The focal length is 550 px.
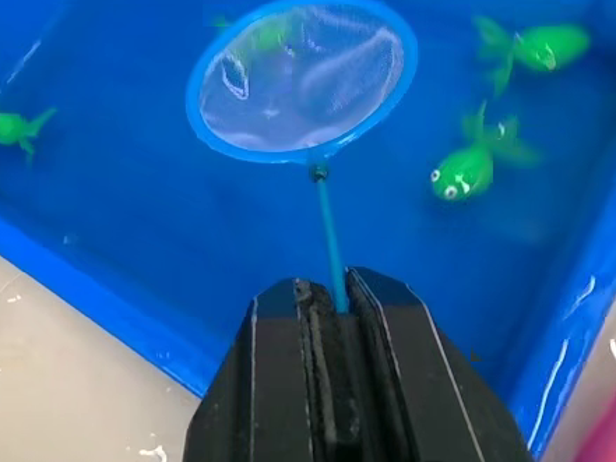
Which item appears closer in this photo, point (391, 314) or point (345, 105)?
point (391, 314)

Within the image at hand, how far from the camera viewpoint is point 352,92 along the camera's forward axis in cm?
18.3

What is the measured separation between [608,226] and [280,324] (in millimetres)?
95

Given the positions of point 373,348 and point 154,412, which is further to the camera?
point 154,412

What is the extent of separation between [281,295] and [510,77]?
17.1 centimetres

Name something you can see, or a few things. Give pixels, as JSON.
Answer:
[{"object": "net", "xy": [302, 77]}]

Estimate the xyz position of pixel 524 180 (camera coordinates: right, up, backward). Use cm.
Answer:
(7.8, 1.8, -20.0)

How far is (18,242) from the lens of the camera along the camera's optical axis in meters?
0.184

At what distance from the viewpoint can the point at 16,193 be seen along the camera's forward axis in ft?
0.927

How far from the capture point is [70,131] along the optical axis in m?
0.280

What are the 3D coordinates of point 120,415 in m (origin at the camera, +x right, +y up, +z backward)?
(-0.083, -0.082, -0.238)

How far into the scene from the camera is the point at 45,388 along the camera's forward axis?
0.830ft

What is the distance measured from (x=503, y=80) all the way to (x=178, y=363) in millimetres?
156

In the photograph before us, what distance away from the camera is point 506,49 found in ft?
0.715

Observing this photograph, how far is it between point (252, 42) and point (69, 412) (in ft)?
0.596

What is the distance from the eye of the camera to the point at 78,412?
0.801 feet

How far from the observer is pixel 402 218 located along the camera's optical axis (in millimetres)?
206

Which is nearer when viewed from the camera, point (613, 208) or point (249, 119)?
point (613, 208)
